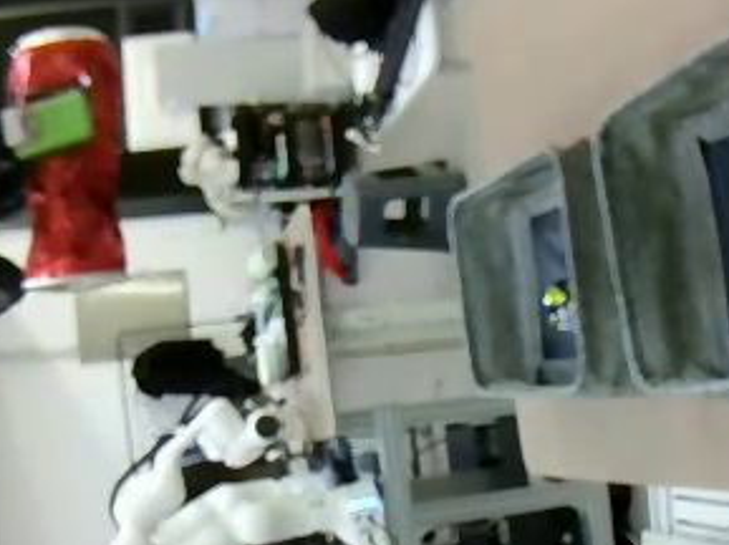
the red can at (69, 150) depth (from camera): 0.43 metres
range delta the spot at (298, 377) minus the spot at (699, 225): 1.91 metres
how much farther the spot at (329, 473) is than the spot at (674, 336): 2.00 metres
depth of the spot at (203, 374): 6.05 metres
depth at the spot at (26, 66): 0.43 metres
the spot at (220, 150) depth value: 4.97 metres
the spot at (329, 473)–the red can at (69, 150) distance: 2.35 metres
